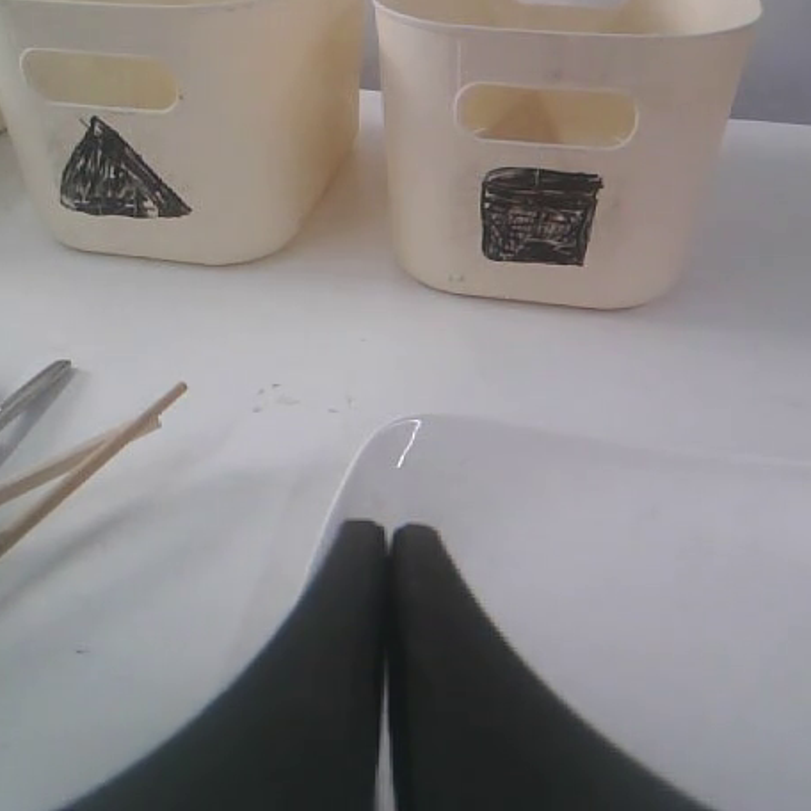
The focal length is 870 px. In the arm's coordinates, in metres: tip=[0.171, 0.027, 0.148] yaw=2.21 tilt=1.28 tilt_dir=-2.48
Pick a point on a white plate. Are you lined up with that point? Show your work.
White plate: pixel (747, 619)
Where the gripper would land if lowered straight down: below the picture
Error right in the picture ≈ 0.119 m
Error up in the picture ≈ 0.112 m
Picture right, in the arm's axes = (cos(yaw), sin(yaw)) = (cos(2.21), sin(2.21)) = (-0.597, 0.803)
Picture up, in the arm's axes = (-sin(yaw), cos(yaw)) = (-0.803, -0.597)
Move = error right * picture right + error up * picture up = 0.119 * (-0.597, 0.803) + 0.112 * (-0.803, -0.597) = (-0.161, 0.029) m
New position = tip + move = (0.171, 0.027) + (-0.161, 0.029) = (0.010, 0.056) m
Distance to move = sqrt((-0.161)^2 + 0.029^2) = 0.164 m
Lined up (within 0.02 m)? 0.164 >= 0.02, so no
